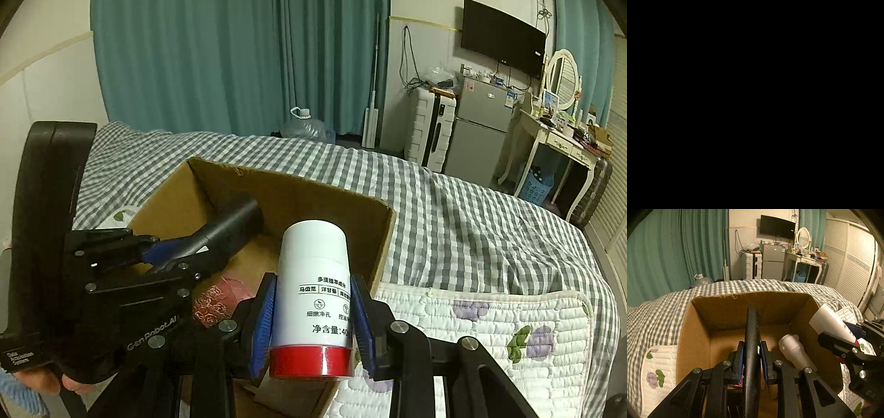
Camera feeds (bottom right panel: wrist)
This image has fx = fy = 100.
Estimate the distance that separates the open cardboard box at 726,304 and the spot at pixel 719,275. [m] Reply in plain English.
Straight-line distance, the open cardboard box at 726,304 to the spot at pixel 719,275: 2.020 m.

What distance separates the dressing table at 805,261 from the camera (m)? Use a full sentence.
The dressing table at 805,261 lies at roughly 1.401 m from the camera.

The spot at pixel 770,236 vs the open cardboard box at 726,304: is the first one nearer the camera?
no

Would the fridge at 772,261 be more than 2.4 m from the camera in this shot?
no

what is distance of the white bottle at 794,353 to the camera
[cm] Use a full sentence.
The camera is separated from the white bottle at 794,353 by 16.0 cm.

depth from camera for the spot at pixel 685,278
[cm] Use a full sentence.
From where the picture was taken, the spot at pixel 685,278 is about 147.5 cm away.

